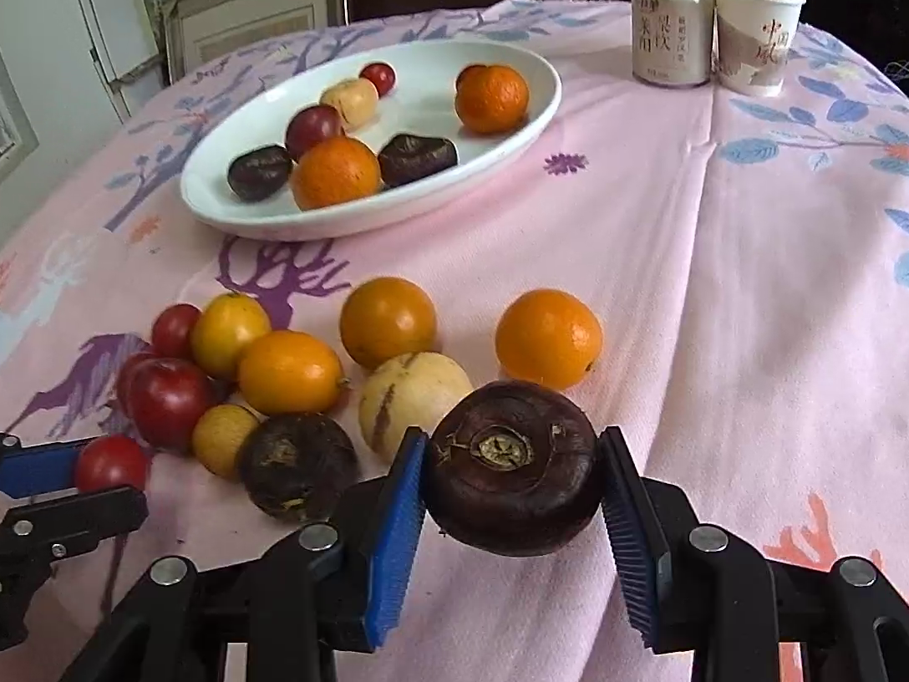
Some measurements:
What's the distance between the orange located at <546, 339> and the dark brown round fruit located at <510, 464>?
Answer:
Best guess: 0.069 meters.
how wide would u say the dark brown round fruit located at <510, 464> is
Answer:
Approximately 0.040 meters.
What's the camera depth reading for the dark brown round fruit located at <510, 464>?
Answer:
Depth: 0.107 meters.
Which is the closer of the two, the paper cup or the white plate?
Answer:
It looks like the paper cup is nearer.
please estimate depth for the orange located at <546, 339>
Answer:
I'd estimate 0.170 meters.
